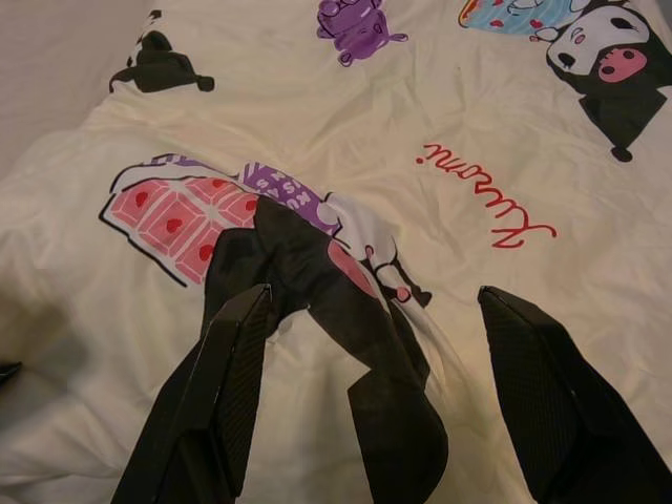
Q: distance between the surface at (x=647, y=88) and the surface at (x=314, y=141)?
A) 51.0 cm B) 30.2 cm
B
Work out which of the surface at (x=50, y=298) and the surface at (x=149, y=440) is closer to the camera.
A) the surface at (x=50, y=298) B) the surface at (x=149, y=440)
B
What margin of depth does the surface at (x=647, y=88) have over the surface at (x=243, y=371)?
A) 29.5 cm B) 15.4 cm C) 8.1 cm D) 4.2 cm
A
How far away from the viewer does the surface at (x=86, y=312) sit?
A) 33.1 cm B) 22.8 cm C) 48.1 cm
B
Which of these two is further from the camera: the surface at (x=314, y=141), the surface at (x=531, y=475)?
A) the surface at (x=314, y=141) B) the surface at (x=531, y=475)
A
